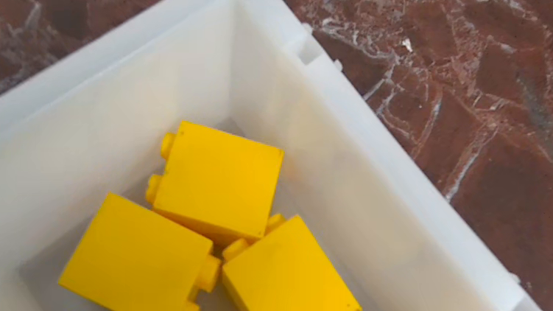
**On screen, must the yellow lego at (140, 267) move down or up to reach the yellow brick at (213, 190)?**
up

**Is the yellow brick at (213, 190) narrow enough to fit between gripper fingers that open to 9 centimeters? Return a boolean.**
true

